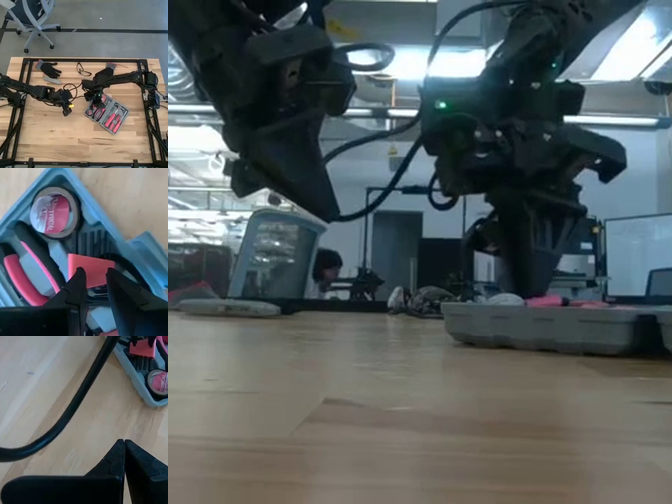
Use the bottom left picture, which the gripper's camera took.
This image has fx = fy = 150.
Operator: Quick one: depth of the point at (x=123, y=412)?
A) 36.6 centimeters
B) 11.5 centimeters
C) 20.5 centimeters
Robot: C) 20.5 centimeters
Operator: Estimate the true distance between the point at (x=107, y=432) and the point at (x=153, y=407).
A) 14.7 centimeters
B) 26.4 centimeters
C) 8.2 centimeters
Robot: C) 8.2 centimeters
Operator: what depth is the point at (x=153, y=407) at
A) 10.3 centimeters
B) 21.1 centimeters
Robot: B) 21.1 centimeters
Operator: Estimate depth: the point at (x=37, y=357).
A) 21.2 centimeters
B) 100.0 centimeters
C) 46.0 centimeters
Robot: A) 21.2 centimeters
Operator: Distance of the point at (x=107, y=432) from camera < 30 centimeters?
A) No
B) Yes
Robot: B) Yes
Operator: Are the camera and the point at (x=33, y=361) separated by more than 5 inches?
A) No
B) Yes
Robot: B) Yes
